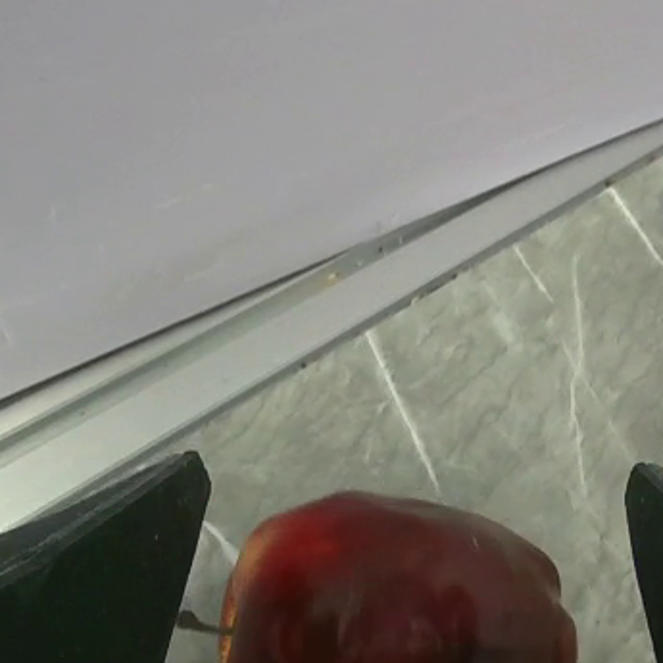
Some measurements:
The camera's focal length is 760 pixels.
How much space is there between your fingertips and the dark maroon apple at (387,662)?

~37 mm.

